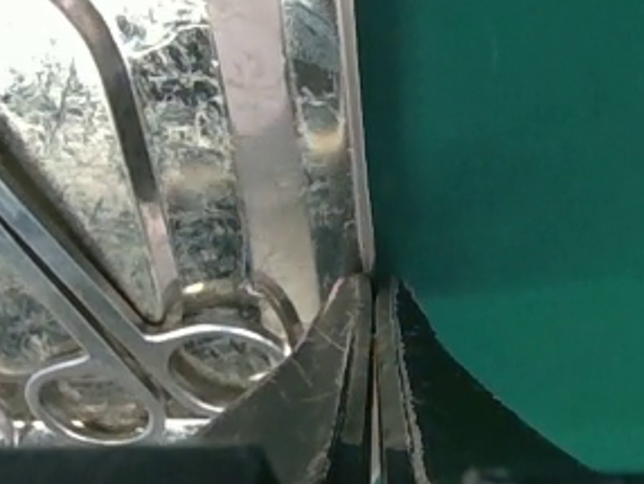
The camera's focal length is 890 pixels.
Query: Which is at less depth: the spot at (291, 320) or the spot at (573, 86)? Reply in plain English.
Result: The spot at (573, 86), by the look of it.
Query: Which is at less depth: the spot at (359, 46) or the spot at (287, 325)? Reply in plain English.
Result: The spot at (359, 46), by the look of it.
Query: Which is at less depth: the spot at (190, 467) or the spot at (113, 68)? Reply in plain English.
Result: The spot at (190, 467), by the look of it.
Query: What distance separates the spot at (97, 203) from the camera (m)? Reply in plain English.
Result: About 0.14 m from the camera.
